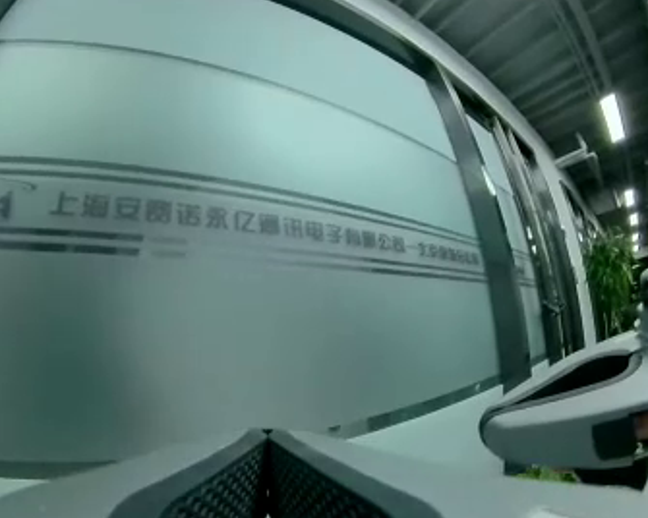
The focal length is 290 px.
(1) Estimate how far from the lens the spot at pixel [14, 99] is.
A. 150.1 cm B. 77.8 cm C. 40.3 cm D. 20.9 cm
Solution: C. 40.3 cm
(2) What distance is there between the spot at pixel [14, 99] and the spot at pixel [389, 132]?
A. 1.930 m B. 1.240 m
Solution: B. 1.240 m
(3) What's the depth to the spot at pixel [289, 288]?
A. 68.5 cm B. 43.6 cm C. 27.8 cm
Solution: A. 68.5 cm
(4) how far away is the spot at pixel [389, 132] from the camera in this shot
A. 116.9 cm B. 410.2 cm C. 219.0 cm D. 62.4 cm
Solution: A. 116.9 cm
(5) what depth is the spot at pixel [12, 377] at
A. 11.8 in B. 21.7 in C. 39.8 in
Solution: A. 11.8 in
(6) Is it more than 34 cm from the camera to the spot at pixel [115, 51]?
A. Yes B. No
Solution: A. Yes
